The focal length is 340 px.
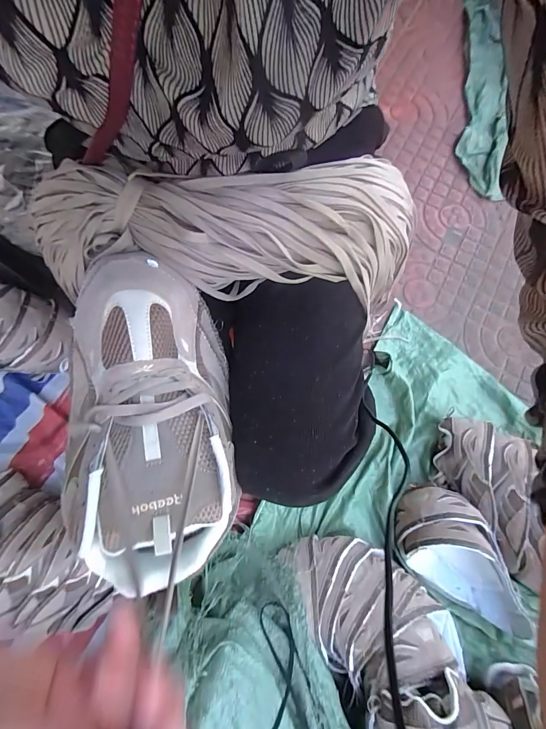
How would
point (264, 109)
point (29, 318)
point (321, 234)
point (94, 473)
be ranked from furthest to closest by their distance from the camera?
point (29, 318)
point (321, 234)
point (94, 473)
point (264, 109)

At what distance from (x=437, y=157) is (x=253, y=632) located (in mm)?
1171

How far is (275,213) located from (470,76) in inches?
47.33

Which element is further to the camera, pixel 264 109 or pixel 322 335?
pixel 322 335

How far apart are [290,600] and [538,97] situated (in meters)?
0.64

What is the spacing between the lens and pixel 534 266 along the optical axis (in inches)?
4.25

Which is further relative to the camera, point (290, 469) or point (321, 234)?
point (321, 234)

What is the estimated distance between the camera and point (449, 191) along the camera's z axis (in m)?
0.90

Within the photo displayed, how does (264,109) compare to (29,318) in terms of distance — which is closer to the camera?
(264,109)

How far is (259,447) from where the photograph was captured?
269mm

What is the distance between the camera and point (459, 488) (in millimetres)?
656

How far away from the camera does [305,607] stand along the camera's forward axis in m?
0.53

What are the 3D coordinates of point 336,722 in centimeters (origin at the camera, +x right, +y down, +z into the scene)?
(9.1, 51.4, 48.5)

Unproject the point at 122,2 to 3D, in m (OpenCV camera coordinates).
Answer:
(-0.071, -0.169, 0.158)

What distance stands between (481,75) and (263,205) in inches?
48.57

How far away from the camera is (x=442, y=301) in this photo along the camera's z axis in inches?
32.56

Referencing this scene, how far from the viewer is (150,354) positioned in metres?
0.26

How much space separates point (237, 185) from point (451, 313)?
28.22 inches

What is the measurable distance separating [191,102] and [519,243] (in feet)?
0.58

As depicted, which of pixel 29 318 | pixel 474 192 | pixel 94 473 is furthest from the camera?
pixel 474 192

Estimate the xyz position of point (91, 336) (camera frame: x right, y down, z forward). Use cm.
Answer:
(-14.4, -2.2, 26.8)

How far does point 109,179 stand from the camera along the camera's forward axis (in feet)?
0.91

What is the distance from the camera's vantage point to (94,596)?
0.53 meters
